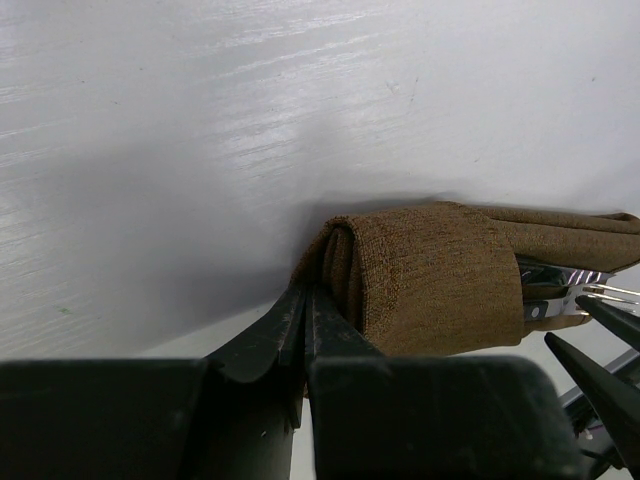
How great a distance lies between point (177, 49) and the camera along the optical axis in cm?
9.2

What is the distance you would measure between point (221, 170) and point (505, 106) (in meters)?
0.11

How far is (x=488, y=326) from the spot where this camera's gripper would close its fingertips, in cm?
8.0

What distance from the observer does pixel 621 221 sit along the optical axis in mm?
234

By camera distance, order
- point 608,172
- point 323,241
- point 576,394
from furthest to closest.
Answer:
point 576,394, point 608,172, point 323,241

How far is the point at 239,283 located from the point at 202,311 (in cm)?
1.6

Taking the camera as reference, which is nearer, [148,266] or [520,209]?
[148,266]

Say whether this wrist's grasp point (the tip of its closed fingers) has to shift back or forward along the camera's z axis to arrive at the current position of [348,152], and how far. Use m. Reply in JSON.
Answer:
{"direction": "back", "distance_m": 0.020}

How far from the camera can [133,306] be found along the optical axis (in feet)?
0.40

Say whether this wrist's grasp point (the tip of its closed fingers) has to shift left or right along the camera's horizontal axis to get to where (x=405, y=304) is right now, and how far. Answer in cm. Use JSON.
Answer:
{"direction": "right", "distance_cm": 3.4}

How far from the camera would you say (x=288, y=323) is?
0.10 metres

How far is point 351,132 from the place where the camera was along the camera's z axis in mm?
126

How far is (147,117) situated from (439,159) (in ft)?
0.34

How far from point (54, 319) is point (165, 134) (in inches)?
2.50

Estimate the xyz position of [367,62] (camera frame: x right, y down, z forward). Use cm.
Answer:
(1.3, -5.5, 11.6)

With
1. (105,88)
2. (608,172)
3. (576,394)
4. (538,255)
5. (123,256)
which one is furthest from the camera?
(576,394)

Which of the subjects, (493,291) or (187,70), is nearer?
(187,70)

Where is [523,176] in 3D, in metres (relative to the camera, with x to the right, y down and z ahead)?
(0.094, -0.032, 0.182)

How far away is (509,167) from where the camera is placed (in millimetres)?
174

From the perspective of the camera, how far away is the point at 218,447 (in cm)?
3.9

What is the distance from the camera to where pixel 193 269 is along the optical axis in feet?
0.41

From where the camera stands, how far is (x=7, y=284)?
10.1 centimetres

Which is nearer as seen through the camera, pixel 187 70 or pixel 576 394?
pixel 187 70

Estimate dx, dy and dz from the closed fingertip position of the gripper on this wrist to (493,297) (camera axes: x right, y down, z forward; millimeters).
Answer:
(75, 5, 7)

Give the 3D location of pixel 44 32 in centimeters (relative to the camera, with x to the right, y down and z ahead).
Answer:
(-5.7, -4.4, 8.0)

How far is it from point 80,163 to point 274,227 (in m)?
0.06
